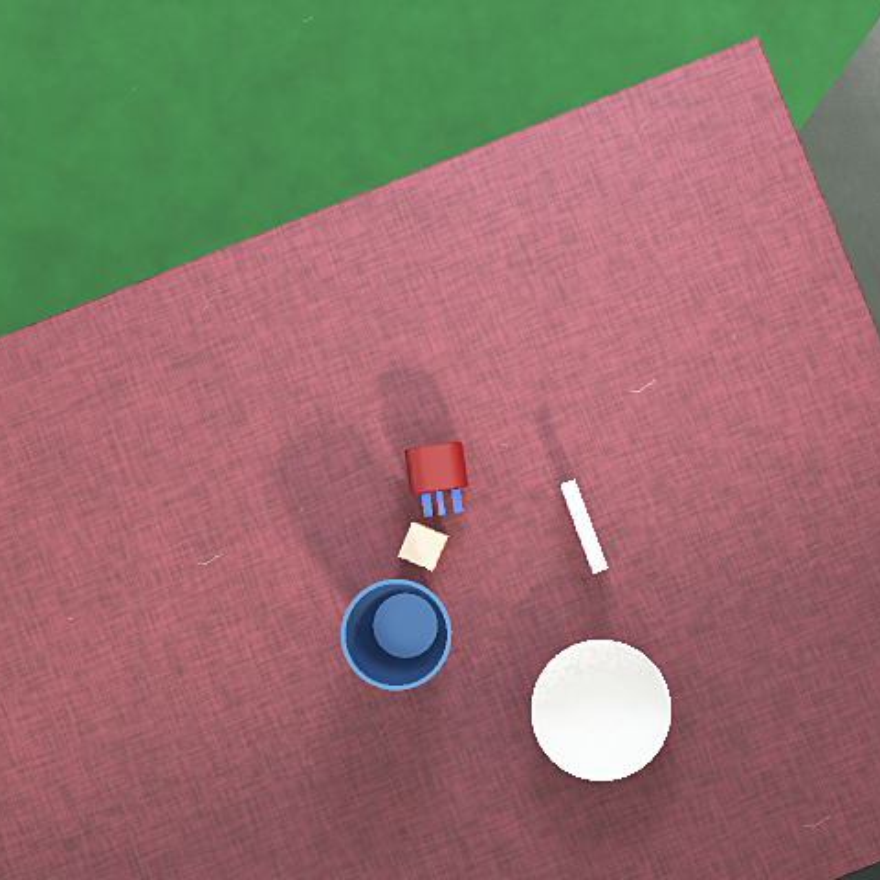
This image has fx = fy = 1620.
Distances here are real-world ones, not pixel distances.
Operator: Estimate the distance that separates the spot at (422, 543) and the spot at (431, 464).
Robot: 6.0 cm
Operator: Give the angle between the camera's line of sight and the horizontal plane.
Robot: 86 deg
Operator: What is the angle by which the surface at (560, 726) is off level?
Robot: 38 deg
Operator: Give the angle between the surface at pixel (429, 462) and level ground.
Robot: 2 deg
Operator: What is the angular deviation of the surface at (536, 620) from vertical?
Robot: 90 deg
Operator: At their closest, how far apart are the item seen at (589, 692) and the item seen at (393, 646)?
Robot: 7.1 cm
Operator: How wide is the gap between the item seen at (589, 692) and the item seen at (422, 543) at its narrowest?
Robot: 10.7 cm
